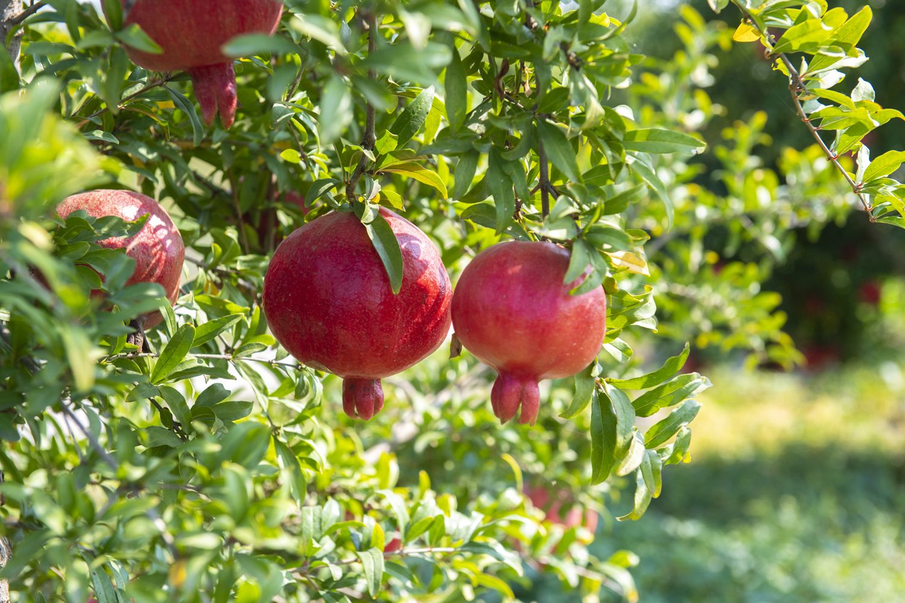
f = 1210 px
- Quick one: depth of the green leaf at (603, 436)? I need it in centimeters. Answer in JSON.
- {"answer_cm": 63.2}
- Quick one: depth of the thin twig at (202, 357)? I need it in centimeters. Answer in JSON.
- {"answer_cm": 66.1}
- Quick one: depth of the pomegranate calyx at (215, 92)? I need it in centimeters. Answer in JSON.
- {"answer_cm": 57.6}
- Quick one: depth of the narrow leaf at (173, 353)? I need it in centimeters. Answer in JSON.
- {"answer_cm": 61.7}
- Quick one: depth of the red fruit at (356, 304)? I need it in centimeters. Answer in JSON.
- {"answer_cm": 58.0}
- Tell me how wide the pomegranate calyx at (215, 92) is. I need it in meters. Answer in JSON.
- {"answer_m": 0.020}
